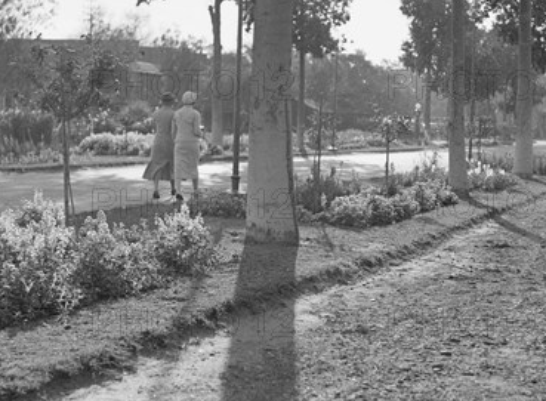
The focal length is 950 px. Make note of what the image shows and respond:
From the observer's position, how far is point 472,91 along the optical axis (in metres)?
28.4

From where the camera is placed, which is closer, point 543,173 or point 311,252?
point 311,252

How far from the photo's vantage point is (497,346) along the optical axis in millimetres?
7043

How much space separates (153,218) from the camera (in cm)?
1286

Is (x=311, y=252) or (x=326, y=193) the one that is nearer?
(x=311, y=252)

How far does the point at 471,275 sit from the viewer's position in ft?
34.2

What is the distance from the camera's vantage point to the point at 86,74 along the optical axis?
1126 cm

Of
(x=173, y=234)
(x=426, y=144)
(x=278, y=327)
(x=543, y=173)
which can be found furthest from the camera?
(x=426, y=144)

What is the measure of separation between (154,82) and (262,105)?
58.8 meters

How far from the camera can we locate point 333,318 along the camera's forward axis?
788cm

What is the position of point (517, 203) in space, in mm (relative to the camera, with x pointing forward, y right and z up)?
(19570, 4944, -54)

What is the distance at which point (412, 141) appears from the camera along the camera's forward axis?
6717 cm

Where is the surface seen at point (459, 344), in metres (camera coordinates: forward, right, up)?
(7.11, 1.36, -1.05)

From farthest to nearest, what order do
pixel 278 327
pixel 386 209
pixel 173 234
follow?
pixel 386 209
pixel 173 234
pixel 278 327

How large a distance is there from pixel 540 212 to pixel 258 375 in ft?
44.9

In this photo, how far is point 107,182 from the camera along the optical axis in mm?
21285

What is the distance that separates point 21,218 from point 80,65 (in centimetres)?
300

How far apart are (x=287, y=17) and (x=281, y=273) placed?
3.19 metres

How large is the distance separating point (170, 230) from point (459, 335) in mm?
3040

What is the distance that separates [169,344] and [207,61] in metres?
73.1

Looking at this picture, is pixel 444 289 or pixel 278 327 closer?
pixel 278 327

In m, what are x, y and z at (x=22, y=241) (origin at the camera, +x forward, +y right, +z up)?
(7.40, -1.95, -0.32)

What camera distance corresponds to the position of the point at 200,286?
8.45 m
